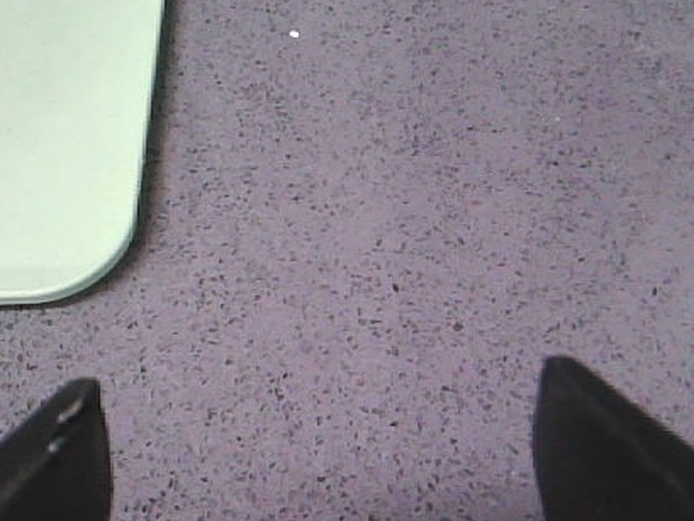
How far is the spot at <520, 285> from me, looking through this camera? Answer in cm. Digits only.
31.5

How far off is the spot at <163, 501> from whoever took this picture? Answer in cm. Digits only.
27.3

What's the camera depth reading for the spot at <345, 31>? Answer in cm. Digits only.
38.7

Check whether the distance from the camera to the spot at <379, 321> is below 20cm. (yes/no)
No

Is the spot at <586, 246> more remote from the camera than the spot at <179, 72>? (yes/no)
No

